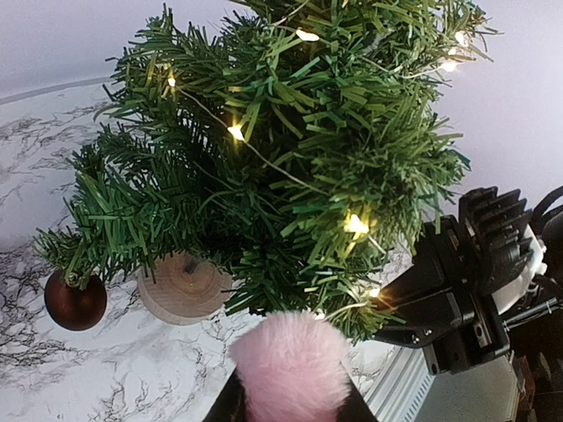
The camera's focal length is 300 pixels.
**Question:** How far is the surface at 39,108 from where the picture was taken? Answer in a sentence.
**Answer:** Along the camera's viewing axis, the surface at 39,108 is 0.346 m out.

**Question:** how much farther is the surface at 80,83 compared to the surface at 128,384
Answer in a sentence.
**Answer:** The depth of the surface at 80,83 exceeds that of the surface at 128,384 by 0.157 m.

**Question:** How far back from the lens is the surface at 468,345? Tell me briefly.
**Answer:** The depth at the surface at 468,345 is 0.148 m.

